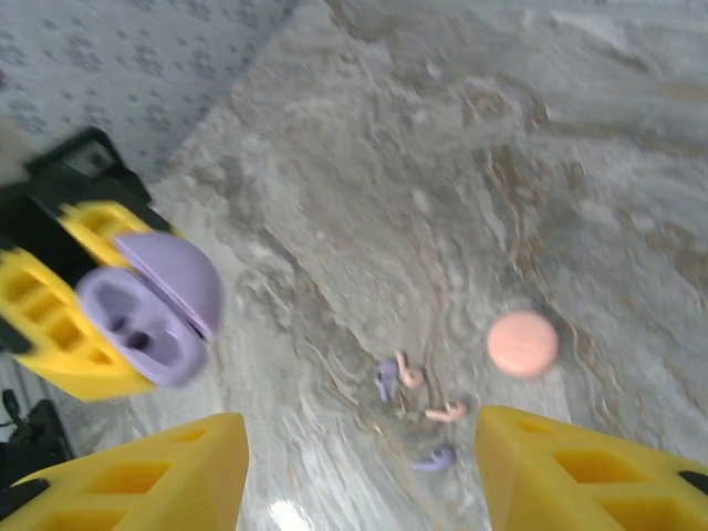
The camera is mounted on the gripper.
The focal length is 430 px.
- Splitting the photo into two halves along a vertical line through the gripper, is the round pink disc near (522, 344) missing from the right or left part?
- Left
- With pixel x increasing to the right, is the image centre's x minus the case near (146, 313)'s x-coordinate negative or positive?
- Positive
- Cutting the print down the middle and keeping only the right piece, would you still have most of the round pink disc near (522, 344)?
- Yes
